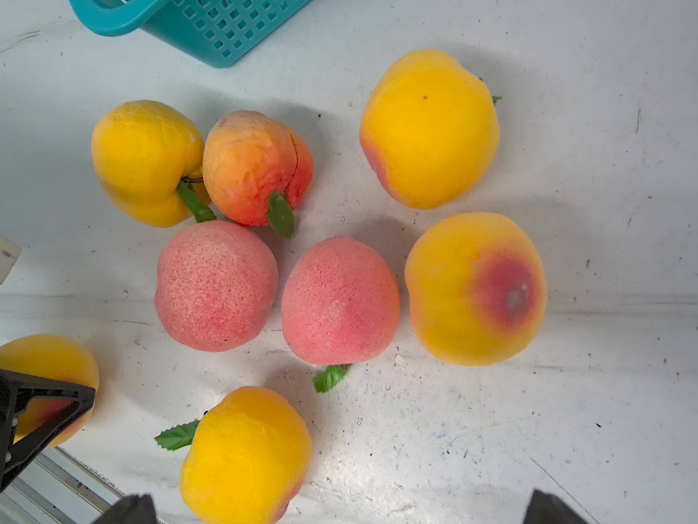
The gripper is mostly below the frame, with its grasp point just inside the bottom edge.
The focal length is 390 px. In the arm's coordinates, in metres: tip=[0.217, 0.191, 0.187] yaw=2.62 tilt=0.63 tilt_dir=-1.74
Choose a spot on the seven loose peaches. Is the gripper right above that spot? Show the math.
Seven loose peaches: pixel (339, 304)
Going straight down, the gripper lands at: (403, 411)
Offset right in the image ~ -0.026 m
Offset up in the image ~ 0.060 m
Image right, in the arm's axes = (cos(yaw), sin(yaw)) = (cos(2.62), sin(2.62)) = (-0.867, 0.498)
Image up, in the arm's axes = (-sin(yaw), cos(yaw)) = (-0.498, -0.867)
Move = offset right * image right + offset up * image up = -0.026 * (-0.867, 0.498) + 0.060 * (-0.498, -0.867) = (-0.007, -0.065) m
Goal = tip + move = (0.217, 0.191) + (-0.007, -0.065) = (0.210, 0.126) m
Length of the move = sqrt((-0.007)**2 + (-0.065)**2) = 0.065 m
Lined up (within 0.02 m)? 0.065 >= 0.02, so no
